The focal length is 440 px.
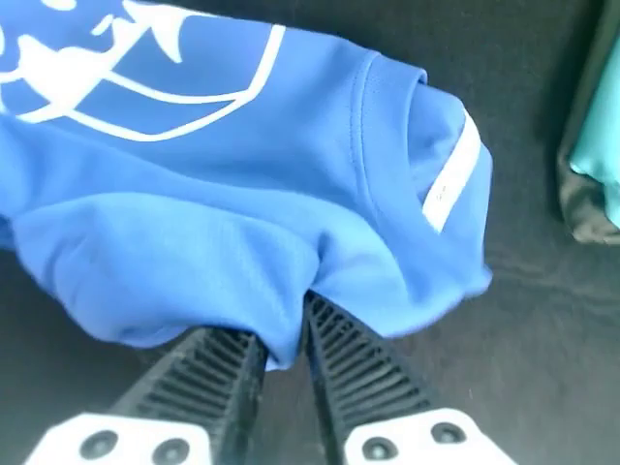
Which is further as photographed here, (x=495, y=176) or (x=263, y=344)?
(x=495, y=176)

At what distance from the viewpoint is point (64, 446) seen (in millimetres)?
71

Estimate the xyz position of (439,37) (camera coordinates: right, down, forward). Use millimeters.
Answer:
(65, -105, 235)

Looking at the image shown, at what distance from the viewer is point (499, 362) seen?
25.0 centimetres

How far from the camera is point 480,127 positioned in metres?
0.24

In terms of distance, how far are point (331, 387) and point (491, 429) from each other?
0.21 metres

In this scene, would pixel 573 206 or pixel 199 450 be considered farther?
pixel 573 206

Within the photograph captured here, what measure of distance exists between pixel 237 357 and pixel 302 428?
0.17m

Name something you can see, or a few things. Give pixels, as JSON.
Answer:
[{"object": "white neck label", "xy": [450, 178]}]

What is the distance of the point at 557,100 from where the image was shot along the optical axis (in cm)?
23.8

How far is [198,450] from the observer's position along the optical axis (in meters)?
0.07

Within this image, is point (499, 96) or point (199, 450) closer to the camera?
point (199, 450)

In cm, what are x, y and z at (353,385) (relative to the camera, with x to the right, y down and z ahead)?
(0.7, 3.2, 9.1)

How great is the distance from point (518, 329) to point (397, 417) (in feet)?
0.63

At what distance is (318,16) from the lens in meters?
0.23

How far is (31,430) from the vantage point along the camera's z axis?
24.9cm

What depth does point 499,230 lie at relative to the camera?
24.3 cm

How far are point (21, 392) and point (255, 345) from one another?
21.7cm
